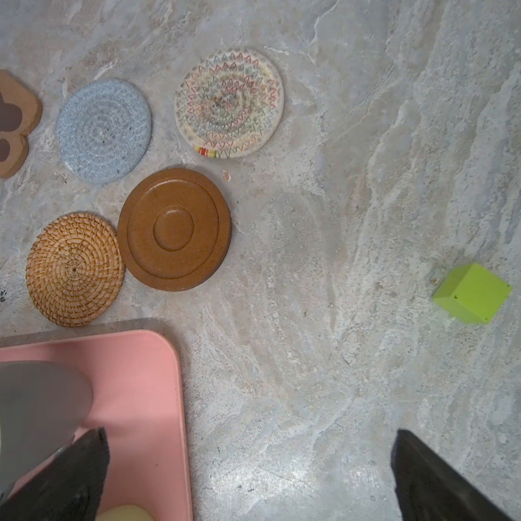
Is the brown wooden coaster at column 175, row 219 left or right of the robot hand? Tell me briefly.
left
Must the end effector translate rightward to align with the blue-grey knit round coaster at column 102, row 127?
No.
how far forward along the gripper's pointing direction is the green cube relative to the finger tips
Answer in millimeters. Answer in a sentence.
It's 118 mm.
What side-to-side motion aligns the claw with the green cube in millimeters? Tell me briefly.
From here, 160 mm to the right.
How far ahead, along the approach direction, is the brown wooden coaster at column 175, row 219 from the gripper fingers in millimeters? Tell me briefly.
About 206 mm.
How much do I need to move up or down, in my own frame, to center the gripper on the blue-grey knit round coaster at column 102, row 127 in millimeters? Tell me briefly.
Looks like 80 mm up.
